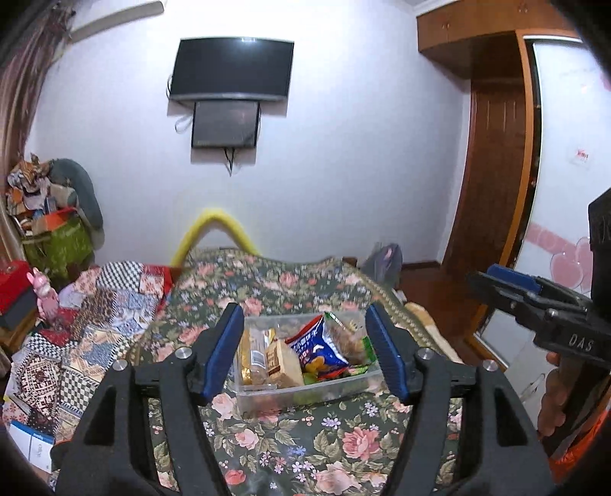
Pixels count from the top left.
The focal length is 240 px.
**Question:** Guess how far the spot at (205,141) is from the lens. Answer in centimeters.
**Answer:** Looks like 117.8 centimeters.

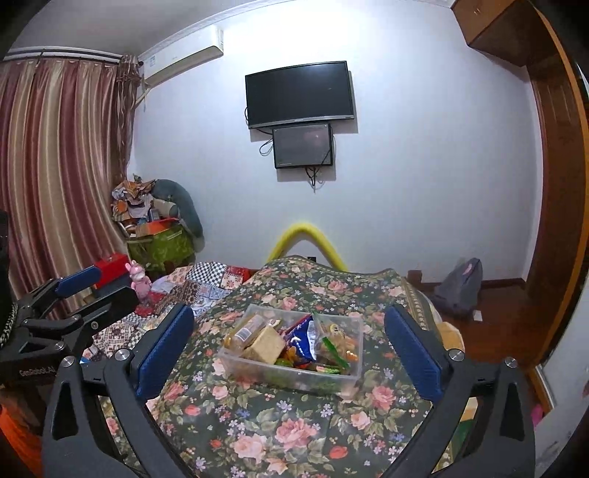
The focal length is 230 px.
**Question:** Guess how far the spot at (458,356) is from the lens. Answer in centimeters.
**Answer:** Looks like 6.0 centimeters.

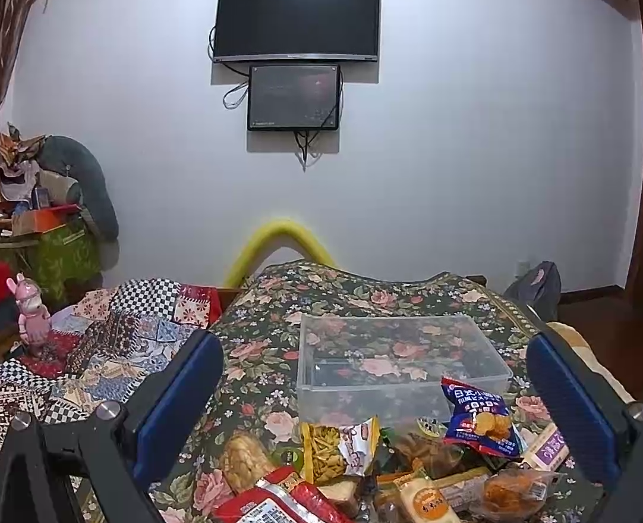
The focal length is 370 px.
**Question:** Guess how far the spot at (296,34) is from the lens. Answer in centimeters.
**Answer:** Looks like 134.3 centimeters.

